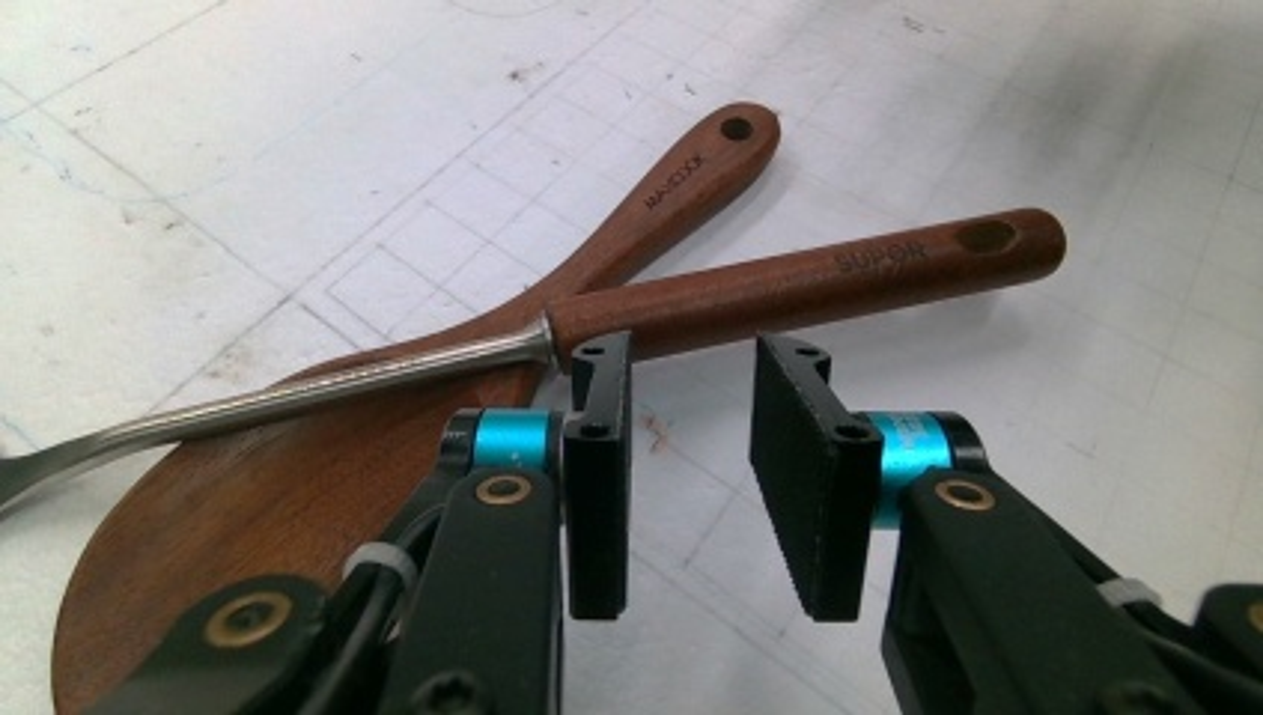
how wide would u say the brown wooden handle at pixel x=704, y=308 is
Approx. 1.6 cm
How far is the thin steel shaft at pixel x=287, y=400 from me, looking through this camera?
Approx. 14.5 cm
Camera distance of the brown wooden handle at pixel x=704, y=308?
Approx. 13.9 cm
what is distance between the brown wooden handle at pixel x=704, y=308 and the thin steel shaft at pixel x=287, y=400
Approx. 9.5 cm
